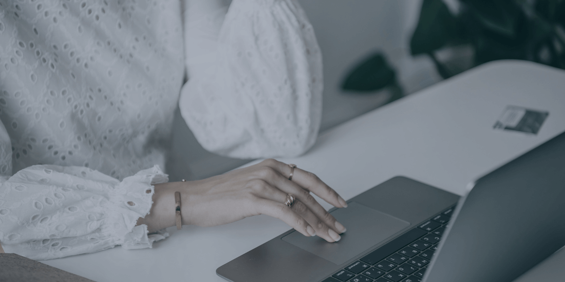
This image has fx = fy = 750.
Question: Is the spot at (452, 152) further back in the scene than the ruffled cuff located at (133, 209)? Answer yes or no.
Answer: Yes

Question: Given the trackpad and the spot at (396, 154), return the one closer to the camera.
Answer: The trackpad

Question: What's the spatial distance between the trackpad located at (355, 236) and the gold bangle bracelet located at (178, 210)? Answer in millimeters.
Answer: About 200mm

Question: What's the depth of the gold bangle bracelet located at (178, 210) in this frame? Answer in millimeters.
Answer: About 837mm

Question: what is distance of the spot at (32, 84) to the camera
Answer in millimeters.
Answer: About 938mm

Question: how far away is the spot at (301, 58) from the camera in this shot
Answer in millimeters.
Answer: About 1029mm

